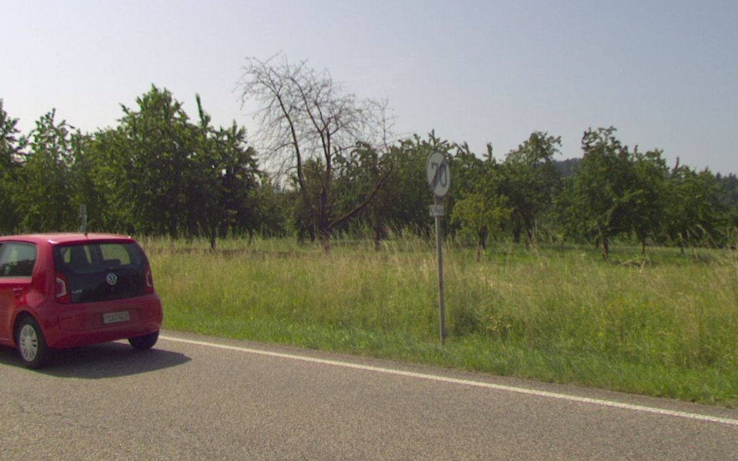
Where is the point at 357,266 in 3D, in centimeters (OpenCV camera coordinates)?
(-21, 61, 1191)

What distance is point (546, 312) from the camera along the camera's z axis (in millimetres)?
9687

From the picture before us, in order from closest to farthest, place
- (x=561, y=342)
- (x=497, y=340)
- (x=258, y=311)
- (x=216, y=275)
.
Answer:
1. (x=216, y=275)
2. (x=258, y=311)
3. (x=561, y=342)
4. (x=497, y=340)

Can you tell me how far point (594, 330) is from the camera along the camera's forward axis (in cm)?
893

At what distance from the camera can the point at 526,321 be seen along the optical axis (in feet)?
31.7

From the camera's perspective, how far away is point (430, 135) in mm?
59389

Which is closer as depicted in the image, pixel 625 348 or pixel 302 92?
pixel 625 348

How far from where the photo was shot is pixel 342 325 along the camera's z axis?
10972mm

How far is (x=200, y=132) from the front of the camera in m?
36.2

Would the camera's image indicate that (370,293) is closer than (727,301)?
No

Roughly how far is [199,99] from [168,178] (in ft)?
28.7

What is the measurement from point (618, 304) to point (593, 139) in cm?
3077

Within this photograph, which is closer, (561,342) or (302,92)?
(561,342)

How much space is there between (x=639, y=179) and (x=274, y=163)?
787 inches

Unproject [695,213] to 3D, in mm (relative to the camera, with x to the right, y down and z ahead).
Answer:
(23619, -1233, 52038)

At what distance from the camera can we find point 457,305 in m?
10.4

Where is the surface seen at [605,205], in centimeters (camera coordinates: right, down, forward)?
(1322, -136, 3982)

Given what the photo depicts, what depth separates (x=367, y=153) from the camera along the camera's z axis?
4483cm

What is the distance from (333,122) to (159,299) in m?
29.5

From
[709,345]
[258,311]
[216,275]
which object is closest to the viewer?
[216,275]

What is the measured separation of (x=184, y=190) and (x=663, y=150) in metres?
31.0

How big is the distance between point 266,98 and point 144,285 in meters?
28.1

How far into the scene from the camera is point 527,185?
162 feet
